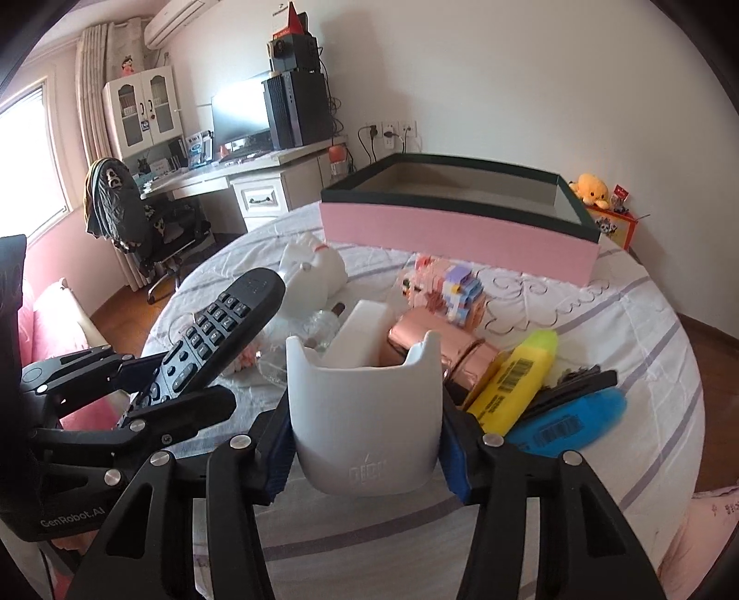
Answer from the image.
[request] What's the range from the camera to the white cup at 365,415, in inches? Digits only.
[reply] 3.2
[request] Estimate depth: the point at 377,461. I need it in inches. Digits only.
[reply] 3.1
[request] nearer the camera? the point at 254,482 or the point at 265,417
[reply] point at 254,482
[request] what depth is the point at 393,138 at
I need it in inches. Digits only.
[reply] 46.4
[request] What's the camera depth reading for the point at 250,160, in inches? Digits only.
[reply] 39.6
